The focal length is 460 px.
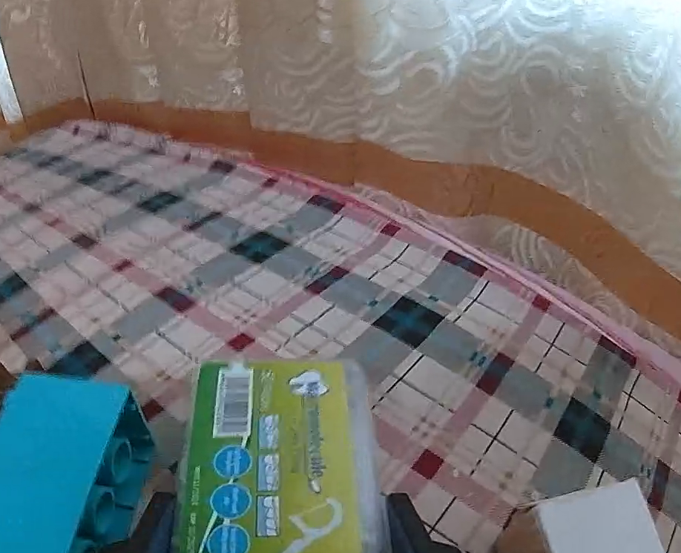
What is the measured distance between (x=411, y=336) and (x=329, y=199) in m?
0.112

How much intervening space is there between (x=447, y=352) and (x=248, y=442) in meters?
0.098

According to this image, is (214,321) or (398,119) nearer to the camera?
(214,321)

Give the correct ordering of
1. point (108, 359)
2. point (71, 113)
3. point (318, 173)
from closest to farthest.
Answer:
1. point (108, 359)
2. point (318, 173)
3. point (71, 113)

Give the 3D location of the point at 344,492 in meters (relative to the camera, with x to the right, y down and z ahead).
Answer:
(0.002, 0.050, 0.097)

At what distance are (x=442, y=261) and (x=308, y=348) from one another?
3.51 inches

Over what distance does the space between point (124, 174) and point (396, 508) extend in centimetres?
29.2

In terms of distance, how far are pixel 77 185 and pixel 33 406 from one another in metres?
0.239

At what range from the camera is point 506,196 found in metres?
0.250

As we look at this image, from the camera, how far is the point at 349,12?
0.702 ft

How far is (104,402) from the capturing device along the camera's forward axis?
104 mm

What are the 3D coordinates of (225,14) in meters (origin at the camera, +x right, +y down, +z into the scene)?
(-0.067, -0.180, 0.263)

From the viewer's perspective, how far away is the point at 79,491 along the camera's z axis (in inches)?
3.28

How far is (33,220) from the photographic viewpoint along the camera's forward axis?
0.814 feet

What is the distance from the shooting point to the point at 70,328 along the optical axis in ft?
0.564

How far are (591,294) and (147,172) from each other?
0.293m

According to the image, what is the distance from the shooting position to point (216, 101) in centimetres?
31.4

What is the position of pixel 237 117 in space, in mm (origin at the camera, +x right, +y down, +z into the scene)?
(-69, -117, 309)

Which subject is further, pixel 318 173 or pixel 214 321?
pixel 318 173

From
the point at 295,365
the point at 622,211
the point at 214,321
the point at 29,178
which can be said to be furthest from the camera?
the point at 29,178

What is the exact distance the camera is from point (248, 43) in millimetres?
265

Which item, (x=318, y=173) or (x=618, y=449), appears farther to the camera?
(x=318, y=173)

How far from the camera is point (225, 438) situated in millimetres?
106
